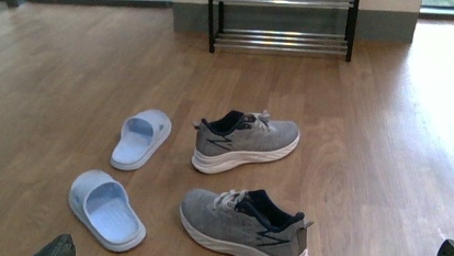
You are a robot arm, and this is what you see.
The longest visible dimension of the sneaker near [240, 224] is 10.0 in.
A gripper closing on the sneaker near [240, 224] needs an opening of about 4.7 in.
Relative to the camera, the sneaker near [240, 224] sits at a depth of 29.8 in.
